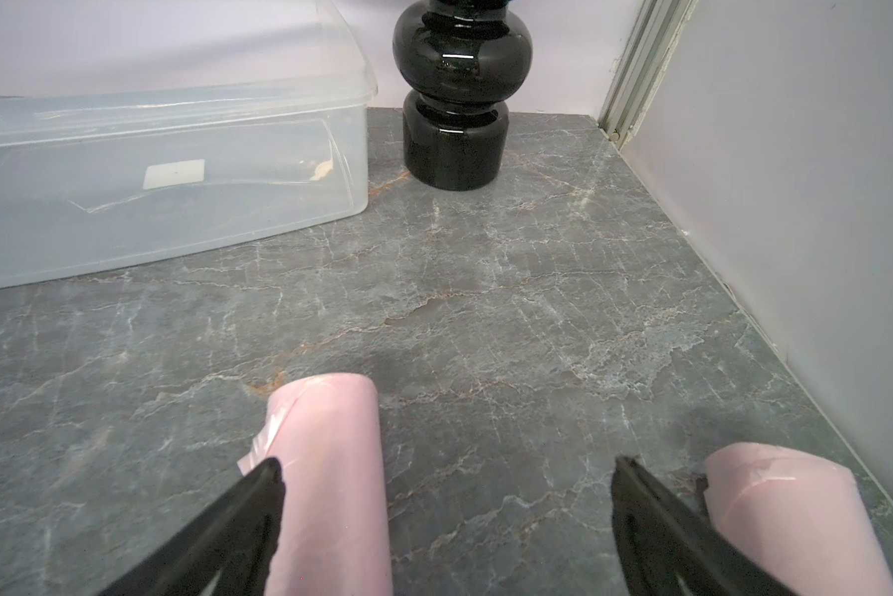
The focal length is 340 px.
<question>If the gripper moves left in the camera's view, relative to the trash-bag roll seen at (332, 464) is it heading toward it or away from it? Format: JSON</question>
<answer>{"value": "toward it"}</answer>
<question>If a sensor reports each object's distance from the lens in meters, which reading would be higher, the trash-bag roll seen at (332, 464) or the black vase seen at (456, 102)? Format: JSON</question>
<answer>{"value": "the black vase"}</answer>
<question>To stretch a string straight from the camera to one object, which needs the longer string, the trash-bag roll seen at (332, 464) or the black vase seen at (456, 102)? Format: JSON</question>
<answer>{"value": "the black vase"}</answer>
